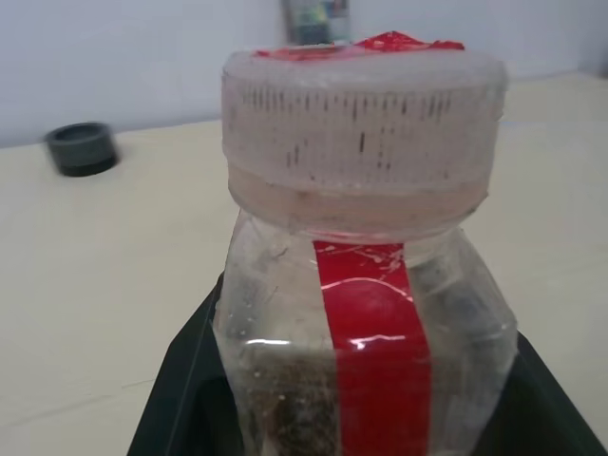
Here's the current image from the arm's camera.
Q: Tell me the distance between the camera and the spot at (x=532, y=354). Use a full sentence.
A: As far as I can tell, the spot at (x=532, y=354) is 68 millimetres from the camera.
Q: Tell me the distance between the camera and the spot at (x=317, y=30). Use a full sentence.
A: As far as I can tell, the spot at (x=317, y=30) is 454 millimetres from the camera.
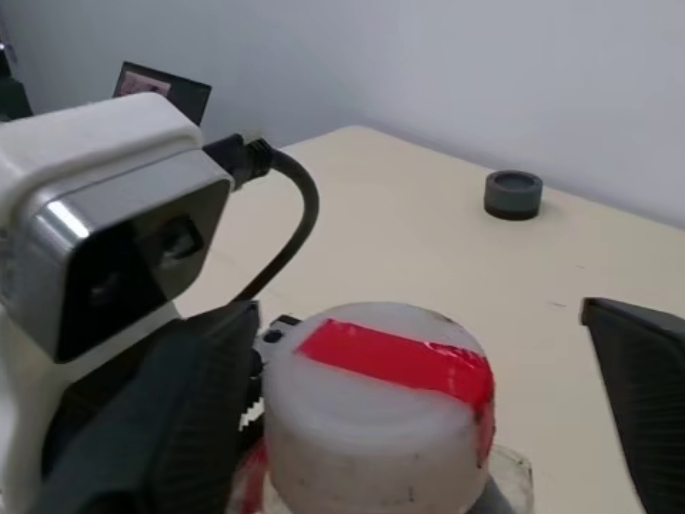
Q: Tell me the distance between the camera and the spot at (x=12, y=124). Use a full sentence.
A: As far as I can tell, the spot at (x=12, y=124) is 95 millimetres from the camera.
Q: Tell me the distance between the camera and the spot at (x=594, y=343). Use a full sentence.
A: As far as I can tell, the spot at (x=594, y=343) is 101 millimetres from the camera.
